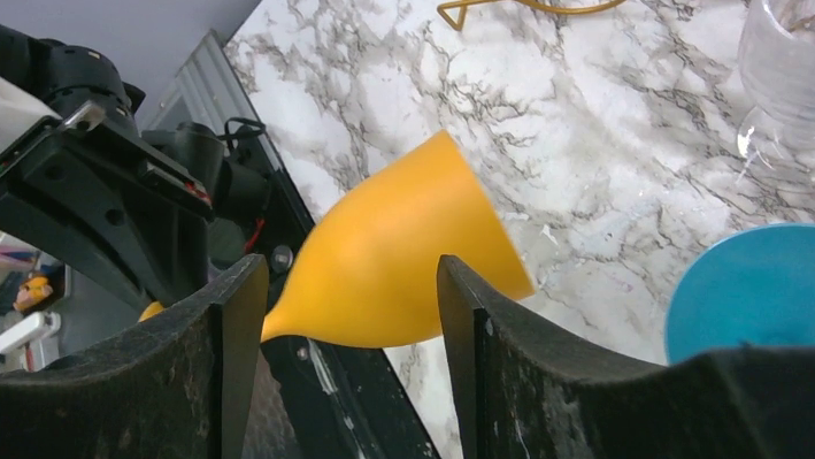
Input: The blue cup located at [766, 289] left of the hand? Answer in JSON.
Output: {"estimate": false}
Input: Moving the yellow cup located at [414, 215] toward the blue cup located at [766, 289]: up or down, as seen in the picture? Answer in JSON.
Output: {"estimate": "down"}
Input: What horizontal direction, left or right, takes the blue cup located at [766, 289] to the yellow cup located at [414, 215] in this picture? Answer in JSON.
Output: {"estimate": "left"}
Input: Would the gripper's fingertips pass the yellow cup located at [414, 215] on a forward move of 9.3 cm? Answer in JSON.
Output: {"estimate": true}
